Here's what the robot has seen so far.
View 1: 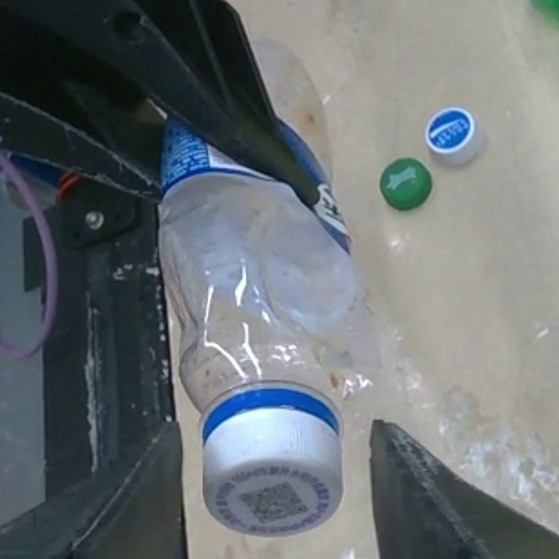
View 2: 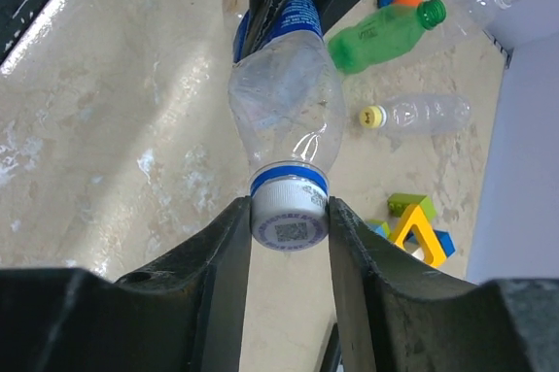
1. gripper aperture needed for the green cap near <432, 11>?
~29 millimetres.
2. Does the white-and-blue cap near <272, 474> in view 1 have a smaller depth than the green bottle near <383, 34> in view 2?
Yes.
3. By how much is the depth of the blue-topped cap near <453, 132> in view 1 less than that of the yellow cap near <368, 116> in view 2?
99 millimetres.
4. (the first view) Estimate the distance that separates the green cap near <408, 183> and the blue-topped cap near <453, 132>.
~38 millimetres.
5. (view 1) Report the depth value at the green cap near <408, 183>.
~415 millimetres.
